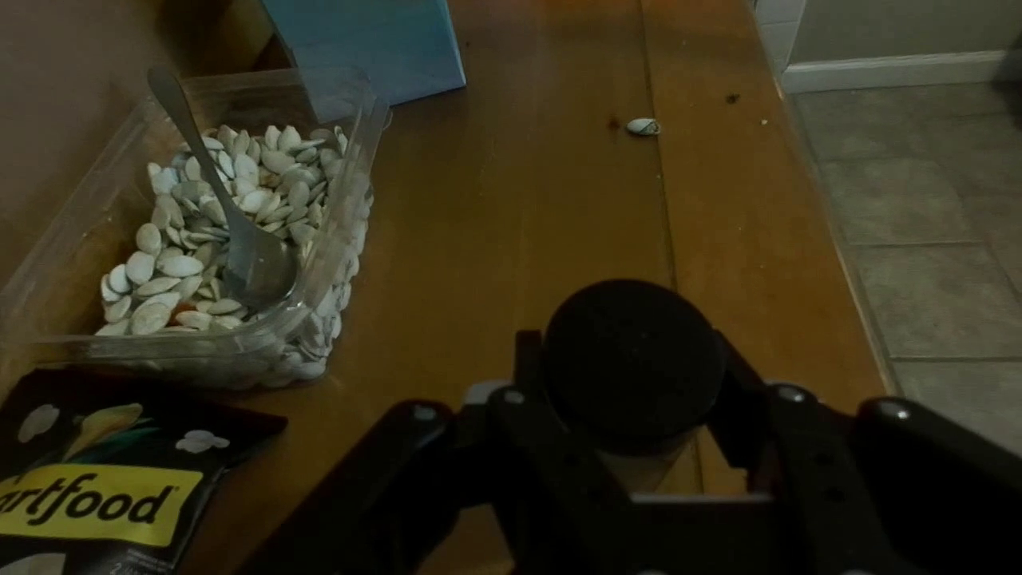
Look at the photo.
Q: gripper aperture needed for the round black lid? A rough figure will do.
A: ~4 centimeters
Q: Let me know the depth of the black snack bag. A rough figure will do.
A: ~21 centimeters
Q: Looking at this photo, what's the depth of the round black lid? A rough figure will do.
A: ~14 centimeters
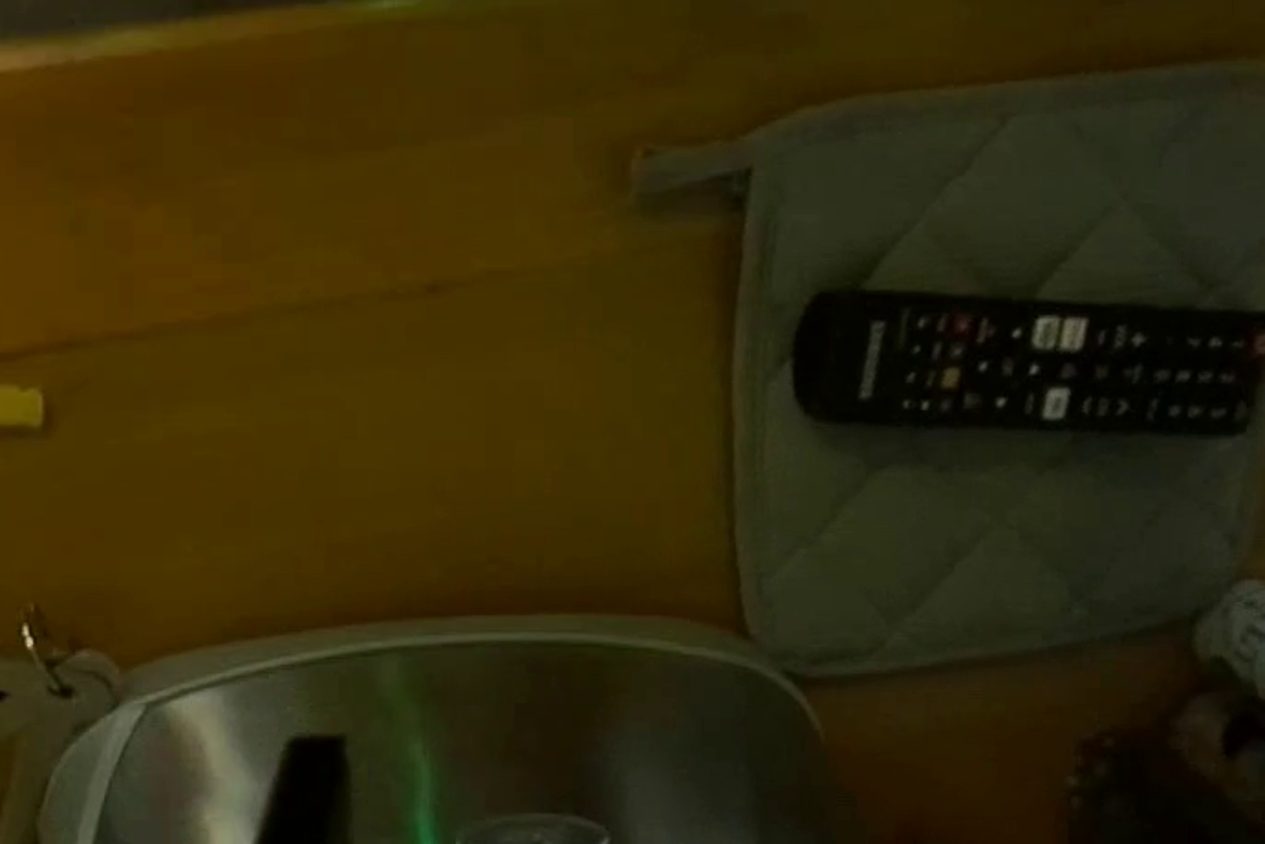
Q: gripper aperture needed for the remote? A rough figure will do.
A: ~4 centimeters
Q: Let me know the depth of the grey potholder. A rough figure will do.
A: ~51 centimeters
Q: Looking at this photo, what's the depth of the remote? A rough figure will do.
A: ~45 centimeters
